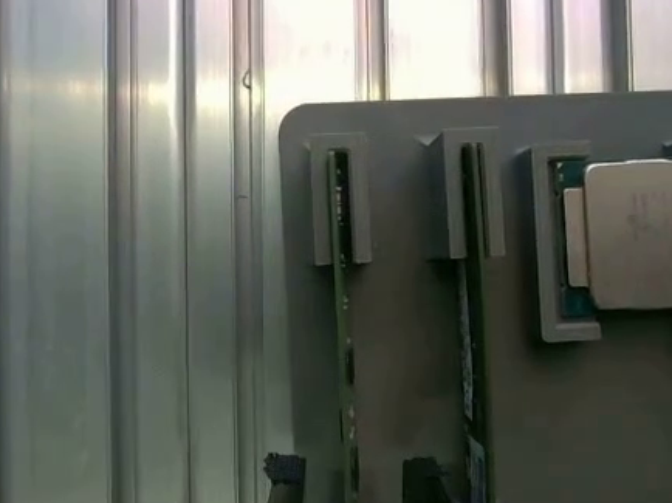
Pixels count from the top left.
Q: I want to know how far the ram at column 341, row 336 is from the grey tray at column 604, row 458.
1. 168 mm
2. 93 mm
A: 2
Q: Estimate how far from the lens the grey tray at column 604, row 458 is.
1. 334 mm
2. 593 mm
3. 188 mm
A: 3
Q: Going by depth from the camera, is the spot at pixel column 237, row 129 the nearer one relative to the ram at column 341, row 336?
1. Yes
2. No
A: 2
